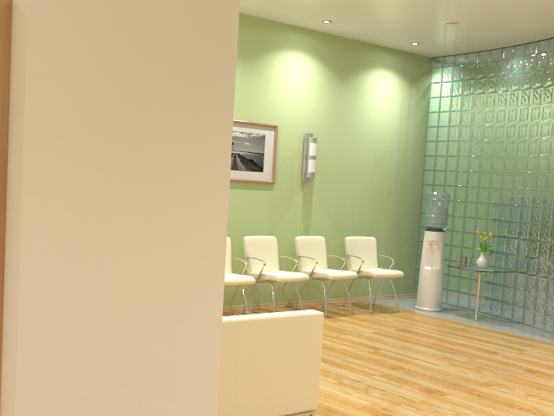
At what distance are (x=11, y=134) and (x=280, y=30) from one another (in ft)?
20.7

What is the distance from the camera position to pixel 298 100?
9046 mm

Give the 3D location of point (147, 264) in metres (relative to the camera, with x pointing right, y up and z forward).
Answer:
(-0.56, -0.24, 3.25)

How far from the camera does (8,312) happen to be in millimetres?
2884

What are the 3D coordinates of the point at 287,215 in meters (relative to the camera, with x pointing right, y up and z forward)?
(0.13, -0.09, 9.05)

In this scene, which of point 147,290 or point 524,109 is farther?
point 524,109

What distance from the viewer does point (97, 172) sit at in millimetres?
3082

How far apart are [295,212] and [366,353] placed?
2.73 metres

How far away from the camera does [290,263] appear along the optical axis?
9.14 metres

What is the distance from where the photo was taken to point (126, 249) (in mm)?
3183

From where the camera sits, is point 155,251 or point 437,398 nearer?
point 155,251

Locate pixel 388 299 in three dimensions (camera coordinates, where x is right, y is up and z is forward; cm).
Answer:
(154, -126, 1022)

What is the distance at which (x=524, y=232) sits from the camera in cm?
898

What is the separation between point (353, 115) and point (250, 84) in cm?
167

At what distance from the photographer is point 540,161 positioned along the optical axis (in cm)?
879

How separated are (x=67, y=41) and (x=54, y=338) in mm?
1182

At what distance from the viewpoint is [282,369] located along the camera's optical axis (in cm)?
433

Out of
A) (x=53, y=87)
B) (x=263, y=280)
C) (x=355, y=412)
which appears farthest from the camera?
(x=263, y=280)

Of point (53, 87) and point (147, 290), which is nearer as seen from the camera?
point (53, 87)

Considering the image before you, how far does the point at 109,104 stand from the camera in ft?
10.2

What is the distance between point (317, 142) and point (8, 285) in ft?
21.9

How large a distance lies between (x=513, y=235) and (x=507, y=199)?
46cm

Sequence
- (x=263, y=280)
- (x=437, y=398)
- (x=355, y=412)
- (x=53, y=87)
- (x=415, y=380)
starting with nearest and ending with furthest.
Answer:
(x=53, y=87) < (x=355, y=412) < (x=437, y=398) < (x=415, y=380) < (x=263, y=280)
